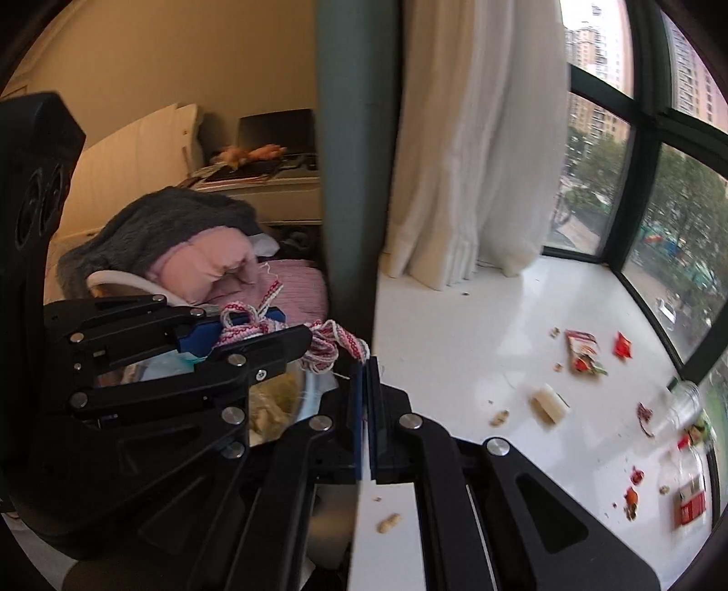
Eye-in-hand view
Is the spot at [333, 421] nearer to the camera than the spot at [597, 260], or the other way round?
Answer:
spot at [333, 421]
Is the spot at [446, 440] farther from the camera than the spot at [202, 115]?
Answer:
No.
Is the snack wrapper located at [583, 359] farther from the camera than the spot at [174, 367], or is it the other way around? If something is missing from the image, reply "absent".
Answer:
snack wrapper located at [583, 359]
